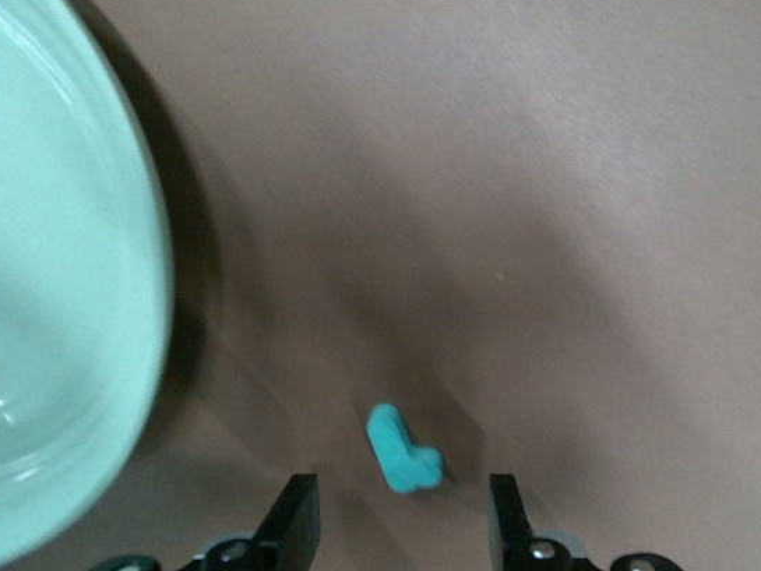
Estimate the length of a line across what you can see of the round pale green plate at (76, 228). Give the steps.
Actual span ~ 12.6 cm
Edge pixels: (78, 18), (78, 517)
Span in pixels = 517 - 18 = 499 px
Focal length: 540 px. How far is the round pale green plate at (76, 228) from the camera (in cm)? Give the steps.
Distance = focal length * actual span / span in pixels = 540 * 12.6 / 499 = 13.6 cm
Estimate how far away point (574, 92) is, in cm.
13.7
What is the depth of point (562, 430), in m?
0.16
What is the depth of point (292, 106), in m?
0.14
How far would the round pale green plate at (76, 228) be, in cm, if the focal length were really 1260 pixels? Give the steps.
Distance = focal length * actual span / span in pixels = 1260 * 12.6 / 499 = 31.8 cm
